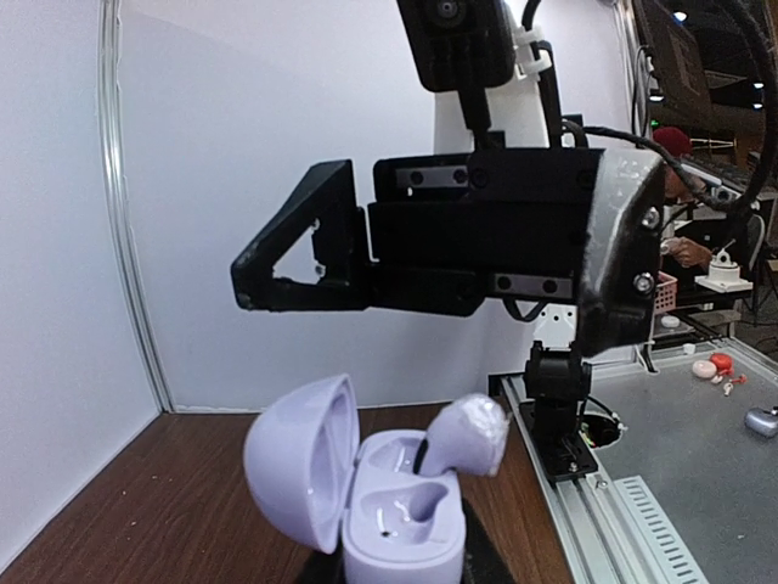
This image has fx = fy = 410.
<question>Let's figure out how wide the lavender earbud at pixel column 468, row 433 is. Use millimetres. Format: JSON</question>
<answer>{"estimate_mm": 16}</answer>
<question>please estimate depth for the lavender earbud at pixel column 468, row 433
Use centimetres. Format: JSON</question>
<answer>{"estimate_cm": 7.5}</answer>
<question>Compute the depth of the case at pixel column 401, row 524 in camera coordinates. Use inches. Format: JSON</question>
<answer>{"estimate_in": 2.6}</answer>
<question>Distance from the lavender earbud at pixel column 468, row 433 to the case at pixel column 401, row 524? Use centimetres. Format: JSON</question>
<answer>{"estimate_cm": 2.2}</answer>
